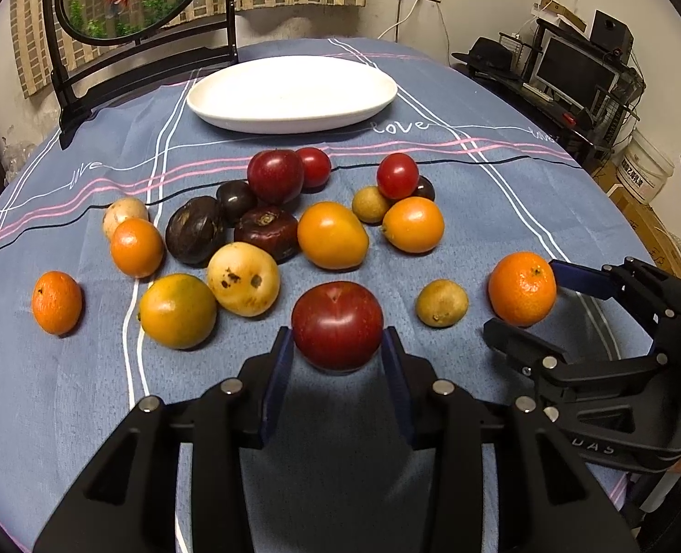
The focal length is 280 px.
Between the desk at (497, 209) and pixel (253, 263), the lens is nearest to pixel (253, 263).
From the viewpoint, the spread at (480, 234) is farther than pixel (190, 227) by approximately 2 inches.
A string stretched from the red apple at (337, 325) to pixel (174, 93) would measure 19 inches.
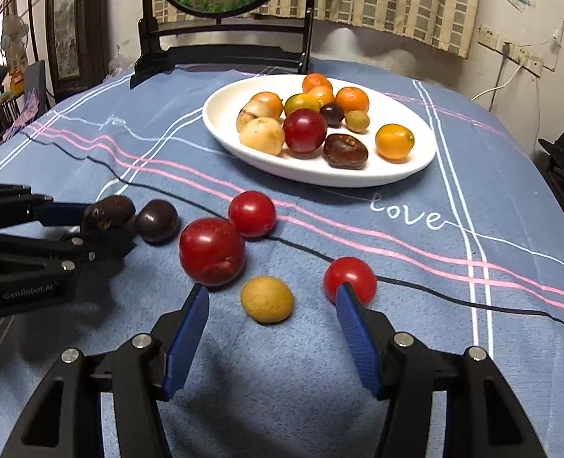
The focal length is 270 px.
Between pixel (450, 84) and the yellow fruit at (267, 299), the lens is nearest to the yellow fruit at (267, 299).
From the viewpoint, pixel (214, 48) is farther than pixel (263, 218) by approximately 10 inches.
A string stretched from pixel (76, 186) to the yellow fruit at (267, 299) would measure 9 inches.
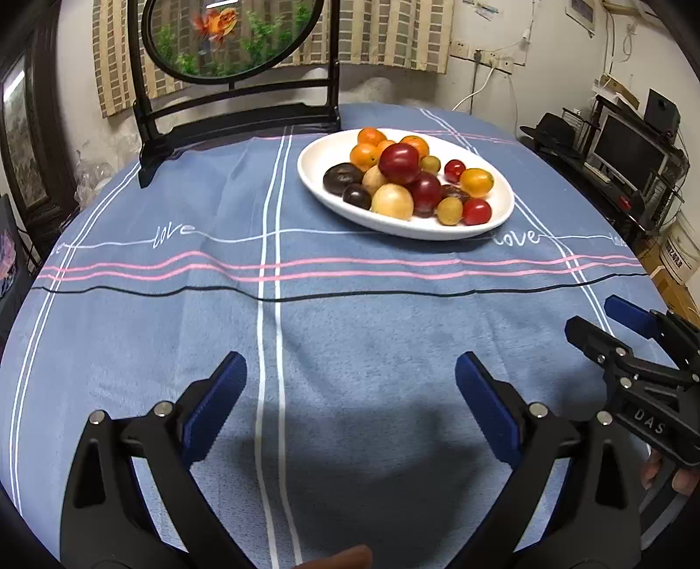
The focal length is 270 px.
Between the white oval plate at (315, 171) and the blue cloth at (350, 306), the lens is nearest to the blue cloth.
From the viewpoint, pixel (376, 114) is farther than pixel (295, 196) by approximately 8 inches.
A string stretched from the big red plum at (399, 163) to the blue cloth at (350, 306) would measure 5 inches.
